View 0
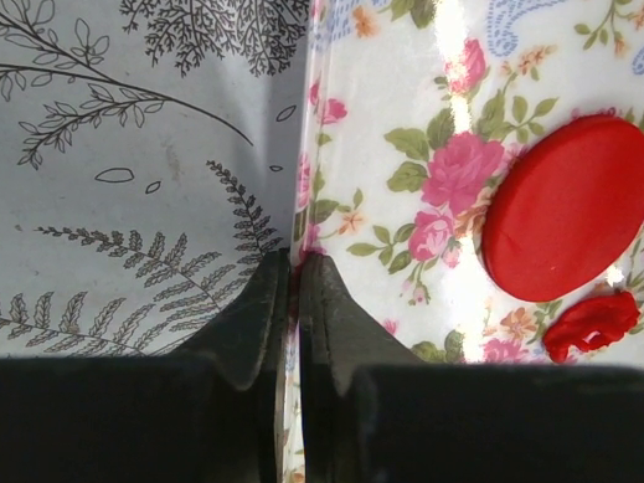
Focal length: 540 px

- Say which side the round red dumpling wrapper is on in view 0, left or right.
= right
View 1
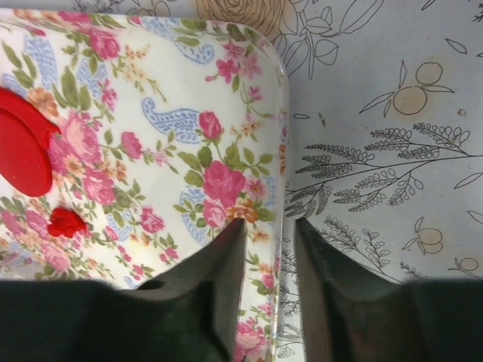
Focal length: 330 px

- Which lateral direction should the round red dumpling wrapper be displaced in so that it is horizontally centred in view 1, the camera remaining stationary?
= right
